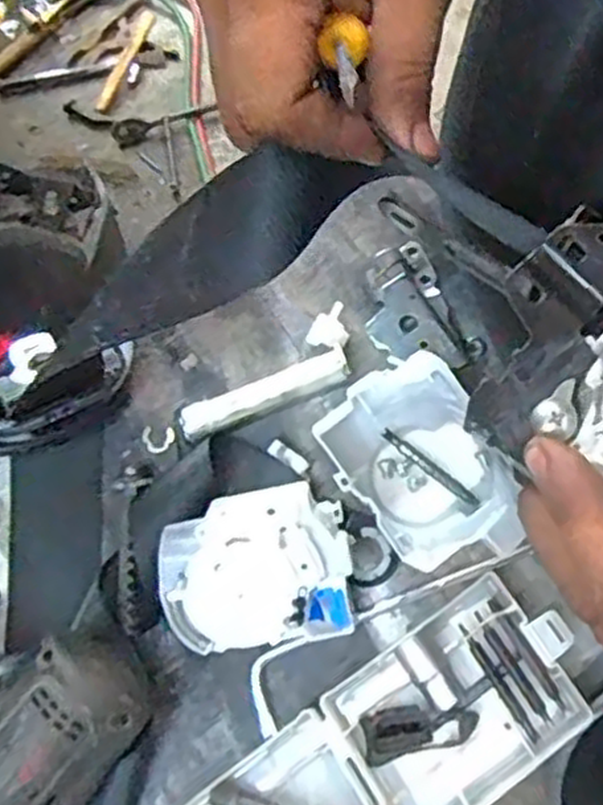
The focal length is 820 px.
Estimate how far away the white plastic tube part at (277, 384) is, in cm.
46.6
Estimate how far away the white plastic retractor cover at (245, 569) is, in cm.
41.8
